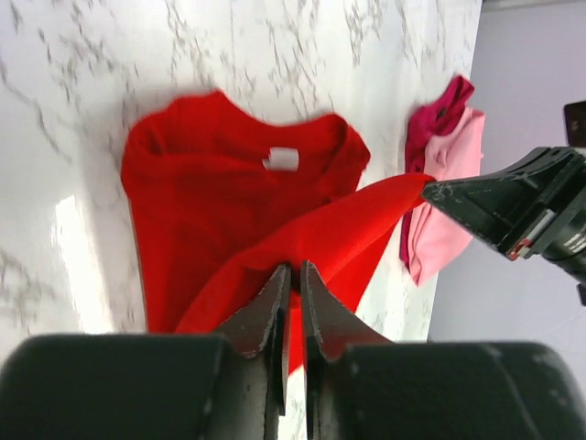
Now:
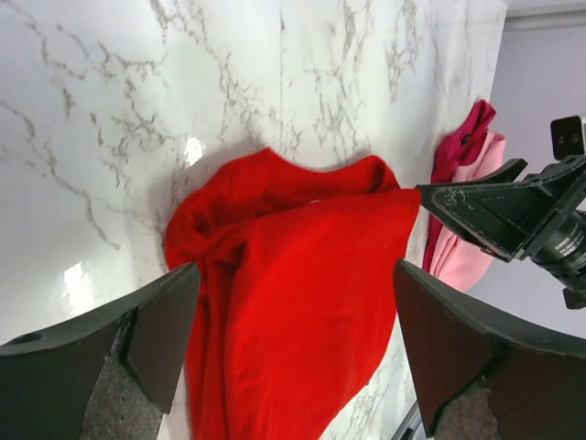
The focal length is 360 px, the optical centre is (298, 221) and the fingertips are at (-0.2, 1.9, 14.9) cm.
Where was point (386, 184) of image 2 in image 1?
[349, 143]
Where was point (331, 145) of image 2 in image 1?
[289, 97]
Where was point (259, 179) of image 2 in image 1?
[213, 119]
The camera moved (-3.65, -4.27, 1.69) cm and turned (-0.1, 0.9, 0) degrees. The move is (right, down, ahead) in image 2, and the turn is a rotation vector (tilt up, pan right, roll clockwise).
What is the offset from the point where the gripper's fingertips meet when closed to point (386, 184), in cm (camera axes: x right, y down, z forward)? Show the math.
Match in image 1: (349, 143)
Lens distortion: small
Corrected for the turn = (349, 143) rotated by (0.1, -0.9, 0) degrees = (343, 143)
Parallax in x = 343 - 386 = -43 px
Pixels from centre = 343 - 298 = 45 px
Depth = (focal length * move right - pixels from centre * move ahead) / parallax = (360 * (-3.65) - 45 * 1.69) / (-43) = (-1314 - 76.05) / (-43) = -1390.05 / (-43) = 32.3 cm
Right of the camera = (x - centre x) * depth / focal length = (386 - 298) * 32.3 / 360 = 7.9 cm
Down from the camera = (y - centre y) * depth / focal length = (184 - 221) * 32.3 / 360 = -3.3 cm
Offset = (right, down, depth) - fingertips = (7.9, -3.3, 32.3) - (-0.2, 1.9, 14.9) = (8.1, -5.2, 17.4) cm
Between the fingers? no
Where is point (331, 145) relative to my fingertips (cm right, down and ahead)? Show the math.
Match in image 1: (289, 97)
Lens distortion: small
Corrected for the turn = (289, 97) rotated by (0.1, -0.9, 0) degrees = (283, 96)
Parallax in y = 96 - 145 = -49 px
Pixels from centre = 96 - 221 = -125 px
Depth = (focal length * move down - pixels from centre * move ahead) / parallax = (360 * (-4.27) - (-125) * 1.69) / (-49) = (-1537.2 - (-211.25)) / (-49) = -1325.95 / (-49) = 27.1 cm
Right of the camera = (x - centre x) * depth / focal length = (331 - 298) * 27.1 / 360 = 2.5 cm
Down from the camera = (y - centre y) * depth / focal length = (145 - 221) * 27.1 / 360 = -5.7 cm
Offset = (right, down, depth) - fingertips = (2.5, -5.7, 27.1) - (-0.2, 1.9, 14.9) = (2.7, -7.6, 12.2) cm
Between the fingers? no
